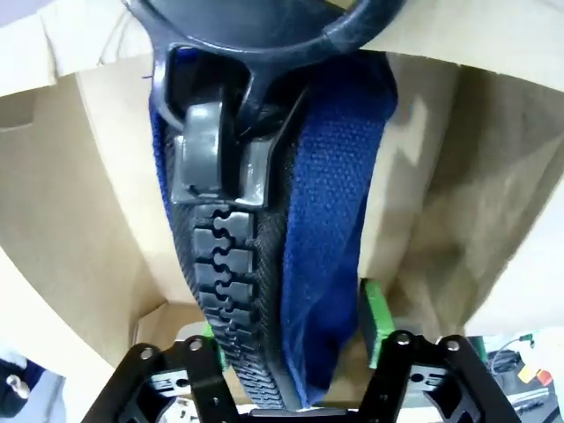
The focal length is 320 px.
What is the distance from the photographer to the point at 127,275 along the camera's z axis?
0.200m

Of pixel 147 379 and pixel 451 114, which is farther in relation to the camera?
pixel 451 114

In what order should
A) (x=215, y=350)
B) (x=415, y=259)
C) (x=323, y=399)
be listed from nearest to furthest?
(x=215, y=350) → (x=415, y=259) → (x=323, y=399)

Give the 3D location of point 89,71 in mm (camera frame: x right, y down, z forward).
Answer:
(-93, -71, 124)

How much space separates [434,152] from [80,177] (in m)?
0.181

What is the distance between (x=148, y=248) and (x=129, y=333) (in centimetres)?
6.4

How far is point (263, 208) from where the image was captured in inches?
2.54

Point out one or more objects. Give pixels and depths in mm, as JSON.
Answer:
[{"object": "navy zip pouch", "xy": [335, 194], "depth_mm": 66}]

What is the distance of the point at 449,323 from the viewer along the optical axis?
11.2cm

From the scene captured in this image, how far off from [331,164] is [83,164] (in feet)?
0.472

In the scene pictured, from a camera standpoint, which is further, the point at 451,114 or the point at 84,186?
the point at 84,186

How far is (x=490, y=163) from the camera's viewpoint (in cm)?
9.0

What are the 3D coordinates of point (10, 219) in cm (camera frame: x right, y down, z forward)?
(-11.4, 0.1, 10.0)

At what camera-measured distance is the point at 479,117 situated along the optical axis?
0.316 ft

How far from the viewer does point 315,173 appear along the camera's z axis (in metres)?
0.064

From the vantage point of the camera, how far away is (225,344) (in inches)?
3.51

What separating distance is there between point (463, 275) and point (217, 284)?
0.296 feet

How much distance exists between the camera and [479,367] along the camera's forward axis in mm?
83
